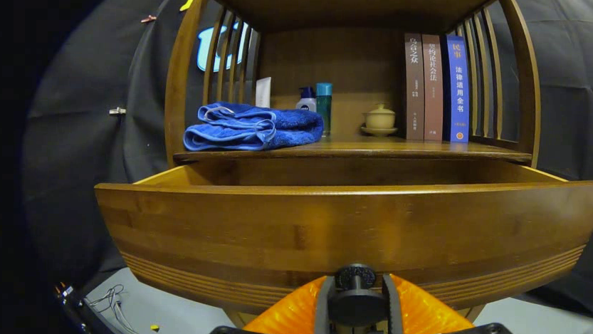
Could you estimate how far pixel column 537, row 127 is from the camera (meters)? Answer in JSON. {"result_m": 0.185}
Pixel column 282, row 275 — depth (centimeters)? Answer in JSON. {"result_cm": 13.9}
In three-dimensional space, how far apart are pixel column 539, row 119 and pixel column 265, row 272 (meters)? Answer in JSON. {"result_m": 0.391}
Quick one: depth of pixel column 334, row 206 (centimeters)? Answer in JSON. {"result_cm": 12.7}
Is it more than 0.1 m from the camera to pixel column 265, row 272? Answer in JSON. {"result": true}
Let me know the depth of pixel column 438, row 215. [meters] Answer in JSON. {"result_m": 0.114}
